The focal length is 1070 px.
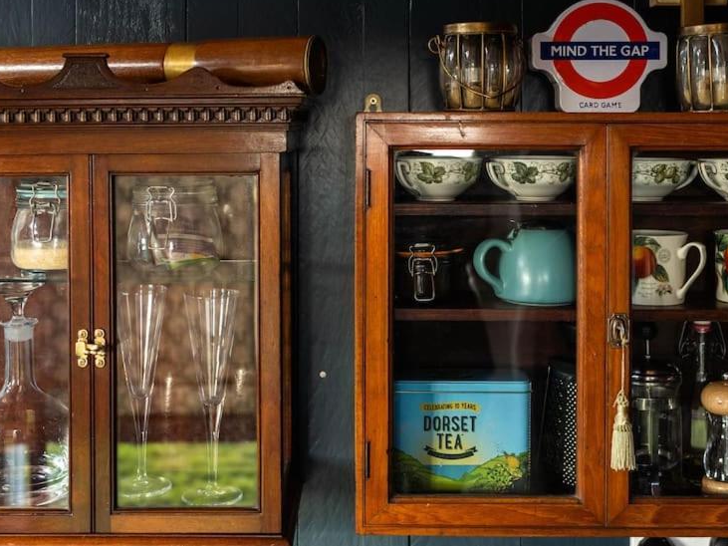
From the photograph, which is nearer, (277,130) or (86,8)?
(277,130)

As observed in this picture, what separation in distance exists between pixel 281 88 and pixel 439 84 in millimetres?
375

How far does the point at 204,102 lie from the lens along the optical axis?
64.3 inches

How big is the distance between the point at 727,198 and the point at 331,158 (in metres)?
0.69

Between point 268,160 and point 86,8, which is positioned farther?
point 86,8

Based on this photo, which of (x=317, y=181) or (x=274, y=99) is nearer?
(x=274, y=99)

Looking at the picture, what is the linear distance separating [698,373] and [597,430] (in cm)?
21

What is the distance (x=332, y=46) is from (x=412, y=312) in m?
0.54

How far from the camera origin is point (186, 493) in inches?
68.4

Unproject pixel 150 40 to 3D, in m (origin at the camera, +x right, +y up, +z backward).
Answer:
(-0.39, 0.42, -1.95)

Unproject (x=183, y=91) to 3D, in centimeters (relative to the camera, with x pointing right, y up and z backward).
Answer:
(-27, 28, -163)

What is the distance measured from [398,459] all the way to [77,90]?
0.77 metres

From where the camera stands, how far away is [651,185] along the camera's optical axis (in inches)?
66.6

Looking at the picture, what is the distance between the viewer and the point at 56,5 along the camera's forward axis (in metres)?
1.96

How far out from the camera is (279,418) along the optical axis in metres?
1.70

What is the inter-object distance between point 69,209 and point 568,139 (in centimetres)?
78

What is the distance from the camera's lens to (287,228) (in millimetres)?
1764

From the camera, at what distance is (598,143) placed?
1.65 m

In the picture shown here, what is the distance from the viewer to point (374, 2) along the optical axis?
194cm

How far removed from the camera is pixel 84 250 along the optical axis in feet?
5.51

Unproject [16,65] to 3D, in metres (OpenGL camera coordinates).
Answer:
(-0.58, 0.35, -1.80)
